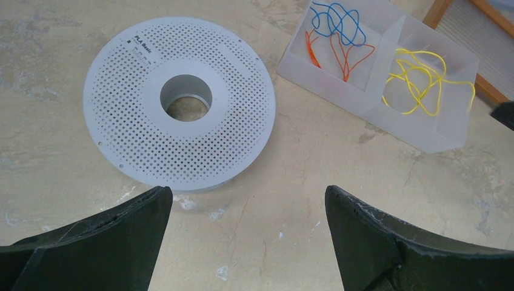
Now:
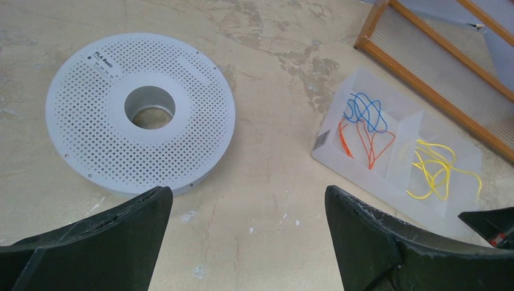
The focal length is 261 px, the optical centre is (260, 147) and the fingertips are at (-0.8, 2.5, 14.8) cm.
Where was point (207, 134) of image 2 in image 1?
[243, 131]
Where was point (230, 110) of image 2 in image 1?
[269, 106]
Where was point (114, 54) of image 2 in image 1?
[153, 38]
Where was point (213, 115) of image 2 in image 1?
[251, 110]
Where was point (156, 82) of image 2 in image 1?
[194, 70]
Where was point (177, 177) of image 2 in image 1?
[208, 175]
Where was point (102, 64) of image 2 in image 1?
[141, 49]
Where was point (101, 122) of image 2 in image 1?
[136, 110]
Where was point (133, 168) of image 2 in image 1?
[164, 162]
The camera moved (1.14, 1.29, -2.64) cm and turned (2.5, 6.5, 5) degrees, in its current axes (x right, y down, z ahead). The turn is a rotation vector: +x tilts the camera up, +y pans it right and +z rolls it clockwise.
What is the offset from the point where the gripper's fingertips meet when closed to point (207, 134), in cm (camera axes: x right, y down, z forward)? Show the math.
Same point in image 1: (243, 131)
Lens distortion: small
With the camera's turn undone = (243, 131) rotated by (-2.5, -6.5, -5) degrees = (212, 145)
Parallax in y = 145 − 134 = 11 px
Pixels from centre = 145 − 147 = -2 px
Depth = (focal length × move down − pixels from centre × move ahead) / parallax = (261 × 1.29 − (-2) × (-2.64)) / 11 = (336.69 − 5.28) / 11 = 331.41 / 11 = 30.1 cm
Right of the camera = (x − centre x) × depth / focal length = (207 − 260) × 30.1 / 261 = -6.1 cm
Down from the camera = (y − centre y) × depth / focal length = (134 − 147) × 30.1 / 261 = -1.5 cm
From the fingertips = (right, down, depth) − fingertips = (-6.1, -1.5, 30.1) − (-0.8, 2.5, 14.8) = (-5.3, -4.0, 15.3) cm
Between the fingers? no
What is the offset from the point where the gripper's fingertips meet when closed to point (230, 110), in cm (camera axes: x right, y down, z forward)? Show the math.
Same point in image 1: (269, 106)
Lens distortion: small
With the camera's turn undone = (269, 106) rotated by (-2.5, -6.5, -5) degrees = (236, 118)
Parallax in y = 118 − 110 = 8 px, too small to triangulate
Depth ≈ 32.6 cm
Right of the camera ≈ -3.9 cm
Down from the camera ≈ -4.7 cm
From the fingertips = (right, down, depth) − fingertips = (-3.9, -4.7, 32.6) − (-0.8, 2.5, 14.8) = (-3.1, -7.2, 17.8) cm
Between the fingers? no
